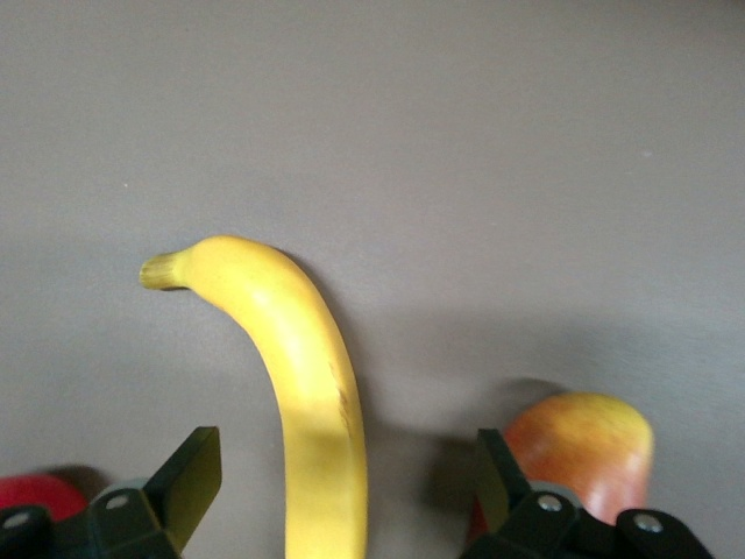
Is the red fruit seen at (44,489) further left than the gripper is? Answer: Yes
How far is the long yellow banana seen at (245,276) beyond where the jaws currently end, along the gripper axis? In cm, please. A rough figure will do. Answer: 5 cm
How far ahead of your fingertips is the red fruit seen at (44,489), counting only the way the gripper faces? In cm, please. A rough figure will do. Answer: 4 cm
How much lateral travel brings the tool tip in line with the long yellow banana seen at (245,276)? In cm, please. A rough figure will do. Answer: Left by 5 cm
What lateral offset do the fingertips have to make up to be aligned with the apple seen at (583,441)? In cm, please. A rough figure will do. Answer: Right by 9 cm
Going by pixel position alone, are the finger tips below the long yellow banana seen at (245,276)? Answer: Yes
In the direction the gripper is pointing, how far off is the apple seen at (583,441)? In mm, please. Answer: 9 mm
